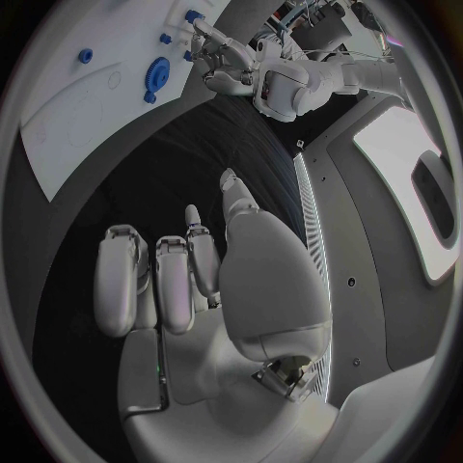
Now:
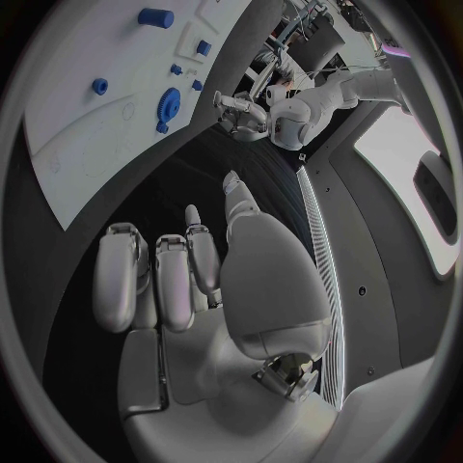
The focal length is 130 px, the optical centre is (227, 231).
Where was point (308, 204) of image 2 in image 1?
[302, 192]
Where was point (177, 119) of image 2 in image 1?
[167, 89]
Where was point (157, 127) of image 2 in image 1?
[145, 97]
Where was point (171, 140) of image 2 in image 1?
[160, 112]
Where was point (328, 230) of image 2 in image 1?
[321, 218]
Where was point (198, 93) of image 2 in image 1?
[190, 64]
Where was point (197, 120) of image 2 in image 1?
[188, 93]
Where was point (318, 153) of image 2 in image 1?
[317, 142]
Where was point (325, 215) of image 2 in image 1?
[319, 204]
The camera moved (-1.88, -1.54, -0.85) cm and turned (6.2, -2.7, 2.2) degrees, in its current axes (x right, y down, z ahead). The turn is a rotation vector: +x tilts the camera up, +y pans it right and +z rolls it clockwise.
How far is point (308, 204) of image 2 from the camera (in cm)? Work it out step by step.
Same point in image 1: (302, 192)
Lens distortion: too large to triangulate
Depth by eye: about 196.6 cm
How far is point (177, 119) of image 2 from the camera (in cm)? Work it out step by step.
Same point in image 1: (167, 89)
Lens distortion: too large to triangulate
Depth by eye: about 27.3 cm
